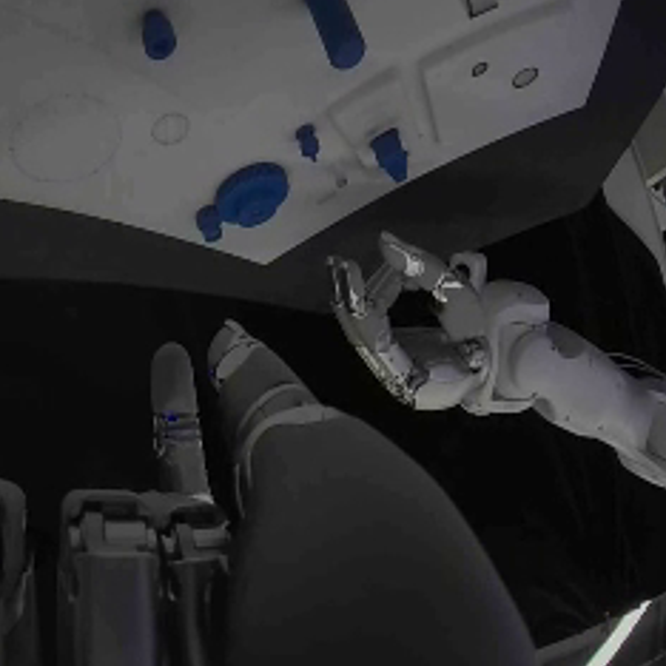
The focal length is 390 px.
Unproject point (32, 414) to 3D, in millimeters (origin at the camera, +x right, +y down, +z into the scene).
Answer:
(-614, 105, 621)

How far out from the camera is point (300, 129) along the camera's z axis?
271 millimetres

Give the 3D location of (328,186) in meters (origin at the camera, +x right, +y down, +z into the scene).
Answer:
(-0.001, -0.112, 0.366)

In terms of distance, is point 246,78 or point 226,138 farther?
point 226,138

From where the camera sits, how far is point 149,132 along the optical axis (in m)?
0.21

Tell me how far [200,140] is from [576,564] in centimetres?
138.5

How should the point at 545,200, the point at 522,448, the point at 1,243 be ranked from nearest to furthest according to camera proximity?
the point at 1,243 < the point at 545,200 < the point at 522,448

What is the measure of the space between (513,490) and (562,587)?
0.34 meters

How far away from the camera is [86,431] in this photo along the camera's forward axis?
2.249ft

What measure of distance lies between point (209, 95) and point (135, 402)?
2.390ft

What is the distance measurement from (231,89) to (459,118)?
0.20 meters

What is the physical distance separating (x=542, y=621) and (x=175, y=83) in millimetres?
1454

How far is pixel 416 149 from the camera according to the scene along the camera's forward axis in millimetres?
344

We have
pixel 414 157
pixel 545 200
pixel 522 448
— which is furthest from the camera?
pixel 522 448

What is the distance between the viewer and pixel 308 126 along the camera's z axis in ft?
0.89

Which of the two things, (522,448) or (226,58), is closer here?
(226,58)

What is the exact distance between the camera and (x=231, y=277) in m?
0.51

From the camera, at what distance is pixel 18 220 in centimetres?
20.6

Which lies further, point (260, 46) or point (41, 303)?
point (41, 303)

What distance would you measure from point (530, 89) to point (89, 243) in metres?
0.38

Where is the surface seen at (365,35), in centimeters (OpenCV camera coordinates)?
(2.5, -14.3, 21.4)

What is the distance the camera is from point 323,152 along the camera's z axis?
0.31m

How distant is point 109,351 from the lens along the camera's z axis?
0.76 m
